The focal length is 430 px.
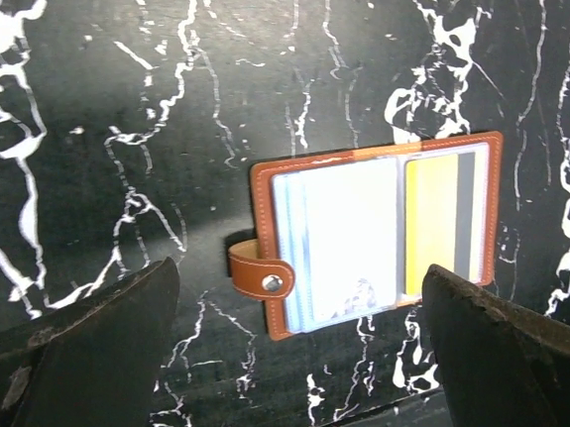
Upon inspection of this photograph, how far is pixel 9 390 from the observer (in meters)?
0.068

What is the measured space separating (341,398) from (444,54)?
0.738ft

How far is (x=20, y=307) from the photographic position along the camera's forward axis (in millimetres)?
206

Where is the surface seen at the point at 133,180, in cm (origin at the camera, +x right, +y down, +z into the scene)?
(-7.1, -1.5, 20.6)

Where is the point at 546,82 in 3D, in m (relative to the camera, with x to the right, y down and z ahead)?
(0.166, -0.083, 0.264)

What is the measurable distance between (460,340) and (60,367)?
0.095m

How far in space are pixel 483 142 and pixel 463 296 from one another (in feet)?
0.567

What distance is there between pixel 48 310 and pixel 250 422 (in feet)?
0.451

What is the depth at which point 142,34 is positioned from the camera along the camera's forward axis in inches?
7.50

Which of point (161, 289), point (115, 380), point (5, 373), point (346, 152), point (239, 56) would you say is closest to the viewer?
point (5, 373)

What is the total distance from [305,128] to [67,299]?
0.479ft

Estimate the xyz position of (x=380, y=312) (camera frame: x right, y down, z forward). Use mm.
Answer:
(62, 64, 275)

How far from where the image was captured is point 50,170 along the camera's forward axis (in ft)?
0.637

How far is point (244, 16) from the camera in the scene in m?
0.201

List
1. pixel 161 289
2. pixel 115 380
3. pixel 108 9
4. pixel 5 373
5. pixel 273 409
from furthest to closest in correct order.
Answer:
pixel 273 409 > pixel 108 9 > pixel 161 289 > pixel 115 380 > pixel 5 373

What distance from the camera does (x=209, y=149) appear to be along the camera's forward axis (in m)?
0.213

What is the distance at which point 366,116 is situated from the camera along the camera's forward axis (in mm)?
233

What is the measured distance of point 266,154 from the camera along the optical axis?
8.74 inches

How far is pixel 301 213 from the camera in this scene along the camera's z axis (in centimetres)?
22.8

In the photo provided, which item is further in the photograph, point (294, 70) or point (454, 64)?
point (454, 64)

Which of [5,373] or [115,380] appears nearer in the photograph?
[5,373]

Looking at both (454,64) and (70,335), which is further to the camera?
(454,64)

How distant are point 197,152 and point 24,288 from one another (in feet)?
0.340
